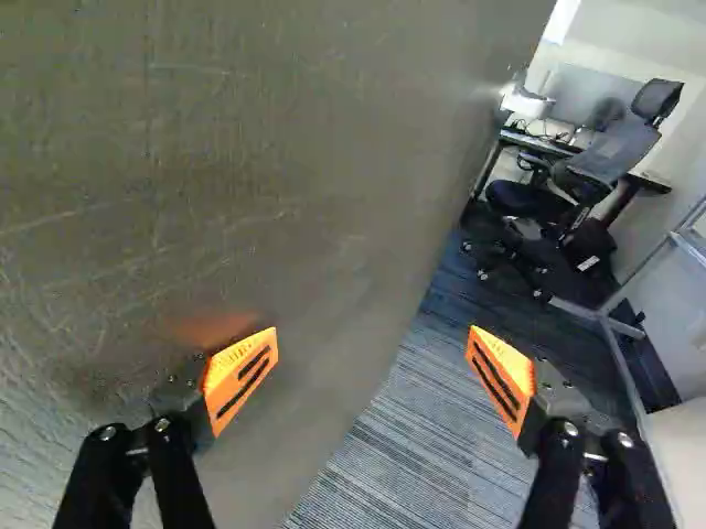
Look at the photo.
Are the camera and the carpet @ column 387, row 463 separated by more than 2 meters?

no

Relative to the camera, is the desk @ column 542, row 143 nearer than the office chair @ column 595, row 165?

no

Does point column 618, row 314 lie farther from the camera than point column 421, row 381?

yes

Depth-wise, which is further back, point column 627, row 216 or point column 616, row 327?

point column 627, row 216

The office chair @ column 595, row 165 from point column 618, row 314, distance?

approximately 0.97 meters

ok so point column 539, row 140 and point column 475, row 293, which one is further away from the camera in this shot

point column 539, row 140

